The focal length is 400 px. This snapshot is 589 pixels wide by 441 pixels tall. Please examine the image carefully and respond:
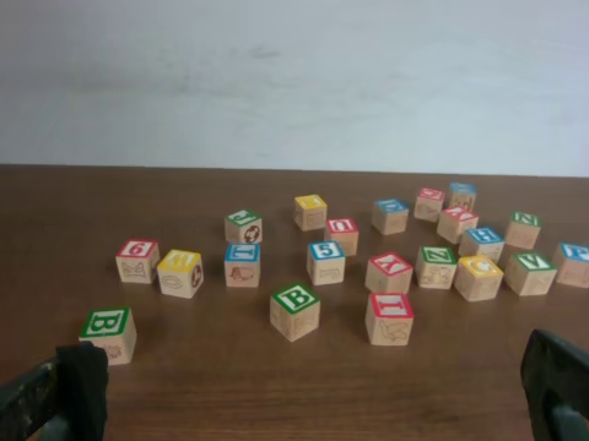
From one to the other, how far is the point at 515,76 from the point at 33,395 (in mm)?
649

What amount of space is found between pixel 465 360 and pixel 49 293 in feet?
1.21

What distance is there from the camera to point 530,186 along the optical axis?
600 mm

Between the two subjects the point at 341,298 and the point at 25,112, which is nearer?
the point at 341,298

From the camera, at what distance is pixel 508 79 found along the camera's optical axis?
558 mm

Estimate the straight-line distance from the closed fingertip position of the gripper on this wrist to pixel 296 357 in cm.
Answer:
22.7

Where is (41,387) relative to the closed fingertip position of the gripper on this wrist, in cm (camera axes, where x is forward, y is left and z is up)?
(-2.3, 4.7, 0.4)

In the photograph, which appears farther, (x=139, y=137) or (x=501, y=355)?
(x=139, y=137)

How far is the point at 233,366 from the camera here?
301mm

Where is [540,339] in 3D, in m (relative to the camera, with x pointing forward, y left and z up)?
(0.083, -0.053, -0.026)

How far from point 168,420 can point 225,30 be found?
1.536 ft

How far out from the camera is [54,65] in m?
0.55

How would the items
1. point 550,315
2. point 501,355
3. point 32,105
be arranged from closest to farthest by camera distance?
1. point 501,355
2. point 550,315
3. point 32,105

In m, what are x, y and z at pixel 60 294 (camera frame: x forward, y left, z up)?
(0.367, 0.214, -0.068)

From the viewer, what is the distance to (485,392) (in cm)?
28.4

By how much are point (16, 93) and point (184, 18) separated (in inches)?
10.67

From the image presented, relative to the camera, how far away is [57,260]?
0.41m

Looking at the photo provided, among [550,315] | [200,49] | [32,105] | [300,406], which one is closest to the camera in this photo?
[300,406]

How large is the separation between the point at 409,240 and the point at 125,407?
1.077 feet

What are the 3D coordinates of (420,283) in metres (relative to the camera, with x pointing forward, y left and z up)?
(0.384, -0.123, -0.061)

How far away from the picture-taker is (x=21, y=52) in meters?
0.55

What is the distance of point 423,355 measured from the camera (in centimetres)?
31.3

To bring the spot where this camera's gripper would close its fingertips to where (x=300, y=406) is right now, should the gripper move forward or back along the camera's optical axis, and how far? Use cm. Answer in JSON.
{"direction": "forward", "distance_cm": 17.8}

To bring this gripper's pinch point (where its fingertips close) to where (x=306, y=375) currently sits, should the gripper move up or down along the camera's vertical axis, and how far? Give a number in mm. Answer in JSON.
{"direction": "down", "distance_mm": 81}

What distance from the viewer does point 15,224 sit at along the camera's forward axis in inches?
18.52

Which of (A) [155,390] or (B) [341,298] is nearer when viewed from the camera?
(A) [155,390]

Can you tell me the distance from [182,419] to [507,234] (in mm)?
388
